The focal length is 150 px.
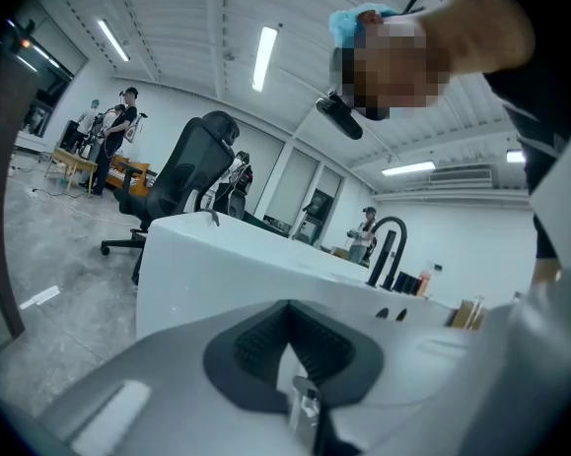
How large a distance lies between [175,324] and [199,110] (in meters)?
3.954

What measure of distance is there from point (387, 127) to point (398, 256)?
265.6cm

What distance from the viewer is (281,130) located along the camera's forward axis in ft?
10.108

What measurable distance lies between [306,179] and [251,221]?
1.843 m

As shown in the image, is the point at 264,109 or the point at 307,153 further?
the point at 307,153

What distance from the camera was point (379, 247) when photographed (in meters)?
3.569

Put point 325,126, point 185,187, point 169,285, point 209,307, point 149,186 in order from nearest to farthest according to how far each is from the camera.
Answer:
point 169,285 < point 209,307 < point 185,187 < point 149,186 < point 325,126

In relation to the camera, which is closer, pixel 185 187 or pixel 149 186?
pixel 185 187

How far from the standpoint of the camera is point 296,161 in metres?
3.375

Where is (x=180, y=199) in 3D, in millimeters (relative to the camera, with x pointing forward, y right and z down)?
(749, -608, -166)

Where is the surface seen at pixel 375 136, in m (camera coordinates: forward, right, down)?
(2.024, 1.497, -1.522)

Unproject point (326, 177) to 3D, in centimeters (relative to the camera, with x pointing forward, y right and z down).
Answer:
(371.1, 108.8, -132.0)

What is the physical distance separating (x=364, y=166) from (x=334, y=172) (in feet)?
2.710

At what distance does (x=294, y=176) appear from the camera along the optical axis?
340.2 centimetres

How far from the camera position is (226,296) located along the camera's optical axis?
0.785 ft

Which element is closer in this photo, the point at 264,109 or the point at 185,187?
the point at 185,187

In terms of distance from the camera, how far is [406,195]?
2928 millimetres

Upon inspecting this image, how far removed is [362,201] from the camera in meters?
3.899

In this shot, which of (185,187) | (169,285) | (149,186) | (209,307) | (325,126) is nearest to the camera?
(169,285)

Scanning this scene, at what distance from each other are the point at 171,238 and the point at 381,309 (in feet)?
1.958

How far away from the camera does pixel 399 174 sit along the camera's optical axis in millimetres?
2861

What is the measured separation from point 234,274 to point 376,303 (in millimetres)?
428

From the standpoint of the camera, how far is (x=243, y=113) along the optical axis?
9.157ft
